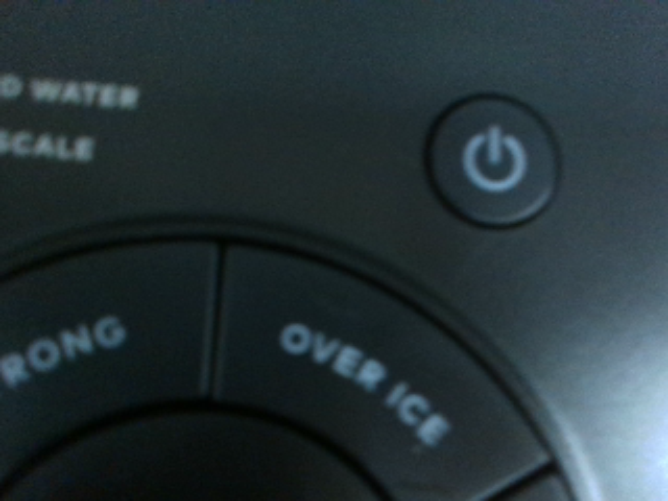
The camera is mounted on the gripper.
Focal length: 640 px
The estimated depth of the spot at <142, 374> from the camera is 2.0in.
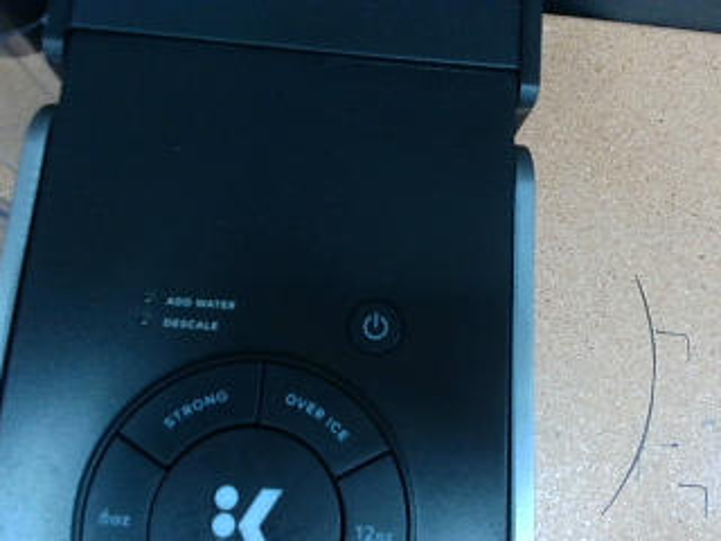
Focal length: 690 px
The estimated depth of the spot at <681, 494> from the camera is 17.6in.
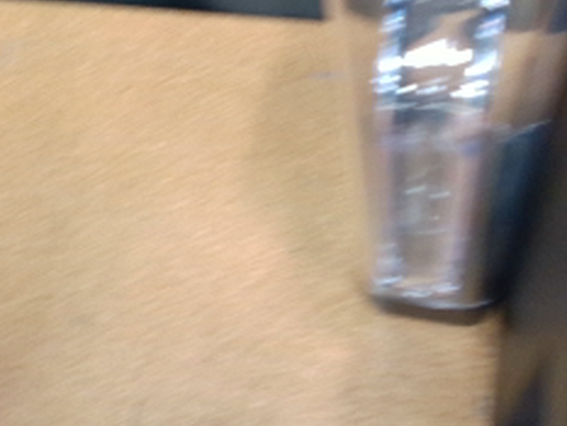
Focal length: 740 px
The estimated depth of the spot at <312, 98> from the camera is 20.3in.
